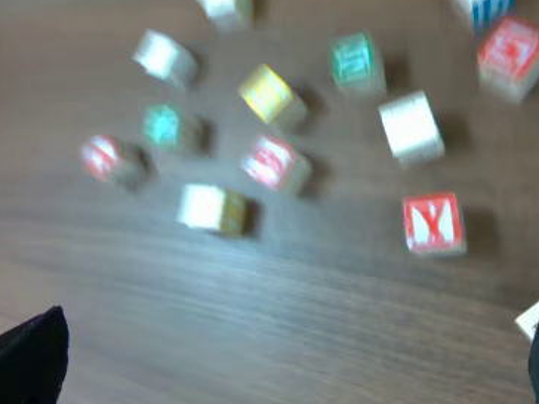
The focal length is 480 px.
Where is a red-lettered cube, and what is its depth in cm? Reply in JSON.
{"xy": [276, 165], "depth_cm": 33.3}
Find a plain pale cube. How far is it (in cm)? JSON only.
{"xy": [410, 128], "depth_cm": 29.9}
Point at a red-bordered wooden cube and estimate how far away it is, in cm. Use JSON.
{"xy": [430, 210], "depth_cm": 27.8}
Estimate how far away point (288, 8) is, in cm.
40.9
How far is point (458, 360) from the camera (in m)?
0.275
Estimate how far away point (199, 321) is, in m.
0.353
